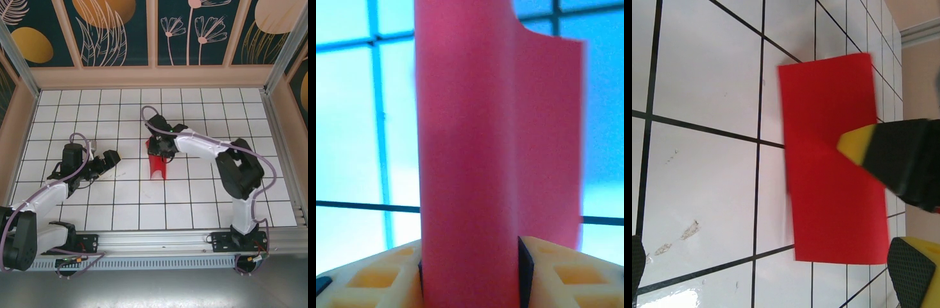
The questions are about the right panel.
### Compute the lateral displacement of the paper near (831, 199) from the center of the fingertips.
right: 6.4 cm

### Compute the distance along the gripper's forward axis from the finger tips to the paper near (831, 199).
approx. 13.0 cm

